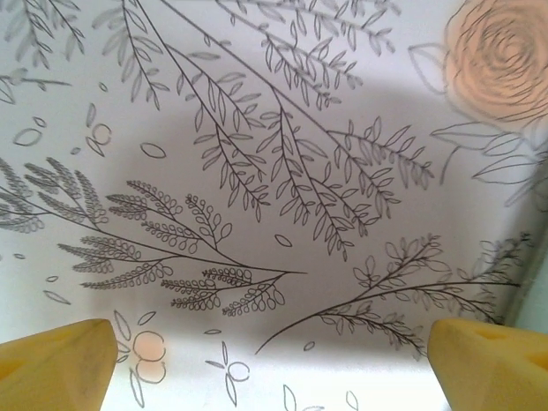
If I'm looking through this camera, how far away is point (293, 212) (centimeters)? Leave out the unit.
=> 10
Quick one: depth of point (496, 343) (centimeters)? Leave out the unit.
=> 7
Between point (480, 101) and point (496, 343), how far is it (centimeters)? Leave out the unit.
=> 6
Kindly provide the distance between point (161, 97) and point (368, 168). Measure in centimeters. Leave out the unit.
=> 6
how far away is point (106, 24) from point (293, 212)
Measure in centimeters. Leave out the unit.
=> 8
